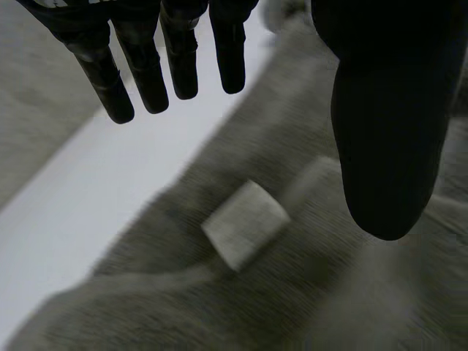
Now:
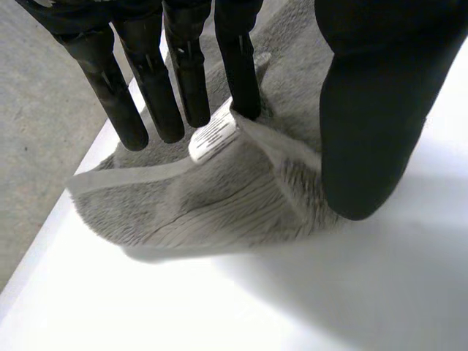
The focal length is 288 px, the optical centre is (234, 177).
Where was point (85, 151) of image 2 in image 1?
[6, 202]
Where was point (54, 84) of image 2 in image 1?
out of view
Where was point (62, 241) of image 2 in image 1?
out of view
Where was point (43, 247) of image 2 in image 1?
out of view
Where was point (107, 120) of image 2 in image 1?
[42, 169]
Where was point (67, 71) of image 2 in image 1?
[3, 111]
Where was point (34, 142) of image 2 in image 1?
out of view
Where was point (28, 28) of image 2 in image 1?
out of view
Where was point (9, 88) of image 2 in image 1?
out of view
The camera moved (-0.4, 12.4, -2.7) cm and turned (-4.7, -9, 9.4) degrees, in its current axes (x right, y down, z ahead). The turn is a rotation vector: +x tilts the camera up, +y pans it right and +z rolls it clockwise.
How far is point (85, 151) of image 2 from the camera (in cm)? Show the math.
In image 1: (6, 202)
Lens distortion: small
Corrected for the turn = (6, 202) rotated by (4.7, 9, -9.4) degrees = (78, 207)
Shift in y = 207 − 151 = 56 px
Pixels from centre = 207 − 177 = 30 px
Depth = (focal length × move down − pixels from centre × move ahead) / shift = (288 × 12.4 − 30 × (-2.7)) / 56 = (3571.2 − (-81)) / 56 = 3652.2 / 56 = 65.2 cm
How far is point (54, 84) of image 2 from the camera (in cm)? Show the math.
In image 1: out of view, so can't triangulate
Depth ≈ 59.8 cm
